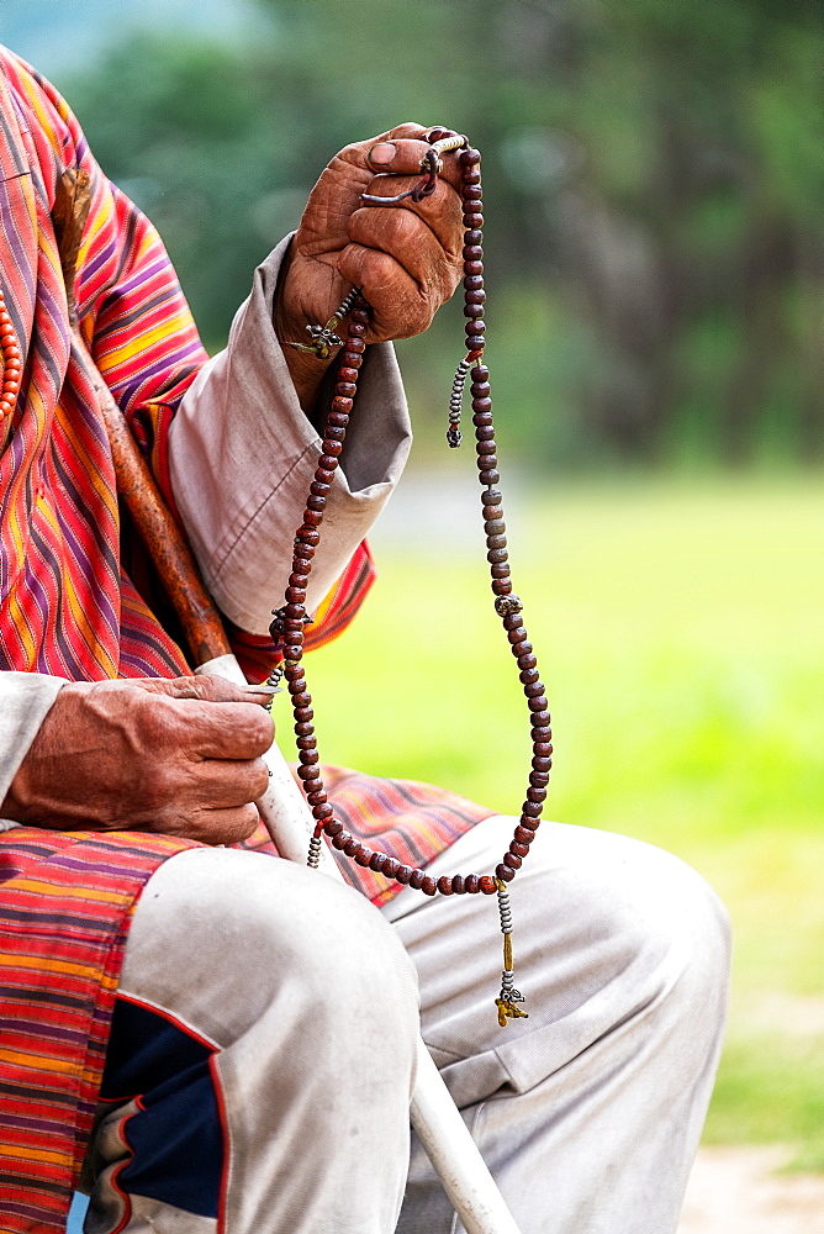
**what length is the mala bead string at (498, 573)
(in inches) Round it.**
roughly 19 inches

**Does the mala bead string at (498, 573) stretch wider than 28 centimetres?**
no

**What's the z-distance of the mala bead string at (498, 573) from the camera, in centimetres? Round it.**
roughly 112 centimetres

